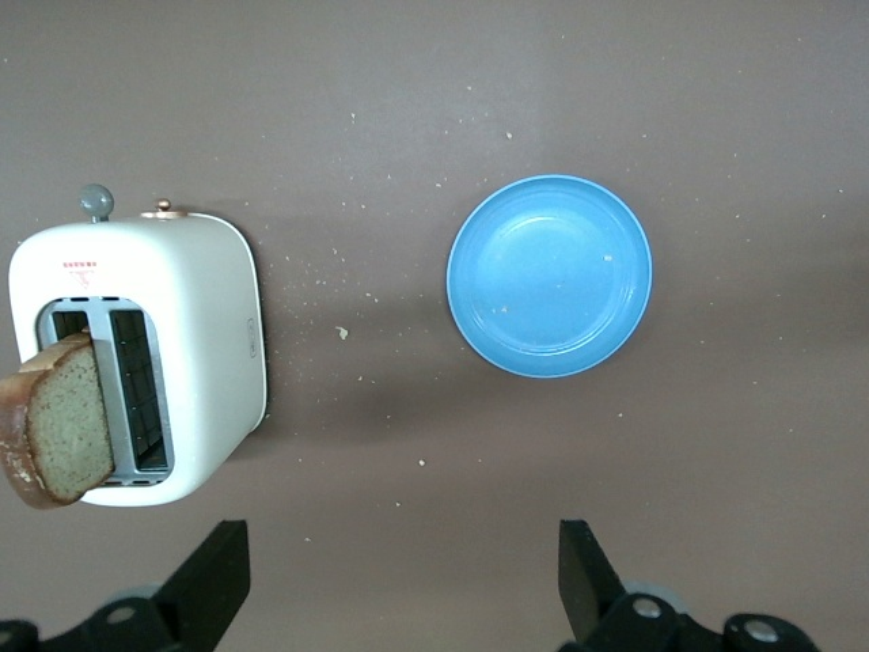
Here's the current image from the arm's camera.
**Question:** Is the tool center point of the end effector to the left of the bread slice? Answer in JSON.
**Answer:** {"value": false}

**Question:** Looking at this image, would you say the blue plate at 550,258 sits within 90 cm of the gripper's fingertips in a direct line? Answer in JSON.
**Answer:** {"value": true}

**Question:** What horizontal direction, left or right, takes the blue plate at 550,258 to the white toaster in this picture? Answer in JSON.
**Answer:** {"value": "left"}

**Question:** With the bread slice as the fixed target, is the white toaster moved down or up in the image? Answer in JSON.
**Answer:** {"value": "down"}

